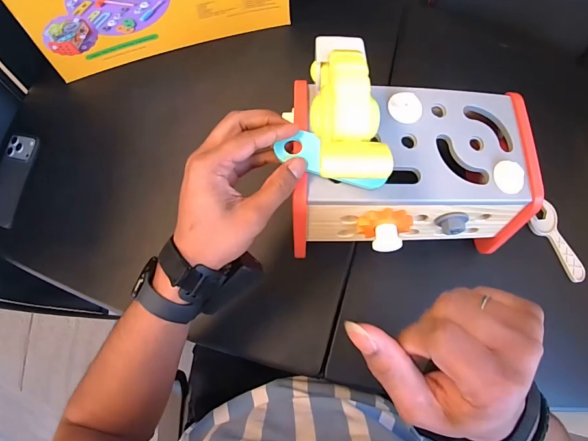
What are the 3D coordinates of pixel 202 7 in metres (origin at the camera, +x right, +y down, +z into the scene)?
(-0.136, -0.301, 0.505)

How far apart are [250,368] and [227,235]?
272mm

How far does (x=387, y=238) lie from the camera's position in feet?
1.20

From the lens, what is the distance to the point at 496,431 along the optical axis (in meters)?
0.21

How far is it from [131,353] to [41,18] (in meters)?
0.46

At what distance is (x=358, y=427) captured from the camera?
36.0cm

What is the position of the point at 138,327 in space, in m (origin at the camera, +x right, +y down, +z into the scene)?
(-0.138, 0.096, 0.329)

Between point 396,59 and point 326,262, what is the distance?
32.8cm

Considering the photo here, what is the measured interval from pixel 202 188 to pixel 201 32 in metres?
0.37

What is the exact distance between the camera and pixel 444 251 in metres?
0.49

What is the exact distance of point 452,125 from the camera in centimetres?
36.2

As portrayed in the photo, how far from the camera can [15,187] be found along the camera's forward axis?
20.13 inches

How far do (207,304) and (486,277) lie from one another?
36.6 cm

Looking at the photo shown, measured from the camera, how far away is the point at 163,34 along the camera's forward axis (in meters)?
0.54

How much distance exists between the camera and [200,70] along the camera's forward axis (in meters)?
0.57

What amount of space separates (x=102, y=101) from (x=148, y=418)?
0.46 meters

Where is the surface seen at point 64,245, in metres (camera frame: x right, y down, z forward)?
(-0.325, 0.039, 0.501)

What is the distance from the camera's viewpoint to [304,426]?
14.57 inches
